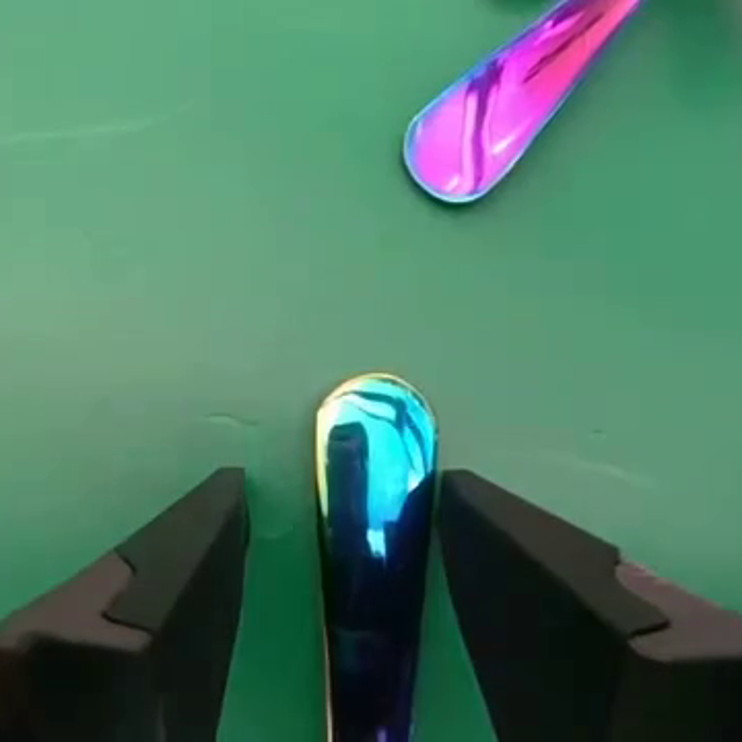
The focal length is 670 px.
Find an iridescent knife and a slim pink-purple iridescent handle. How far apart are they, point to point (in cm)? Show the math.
Iridescent knife: at (374, 415), depth ≈ 10.4 cm
Slim pink-purple iridescent handle: at (475, 130), depth ≈ 11.4 cm
Offset in the image plane ≈ 5.1 cm
Depth offset = 11.4 - 10.4 = 1.0 cm
Straight-line distance = √(offset in the image plane² + depth offset²) = √(5.1² + 1.0²) = 5.2 cm
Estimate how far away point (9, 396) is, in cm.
10.8
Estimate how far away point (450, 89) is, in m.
0.115
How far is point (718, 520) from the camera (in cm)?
11.0
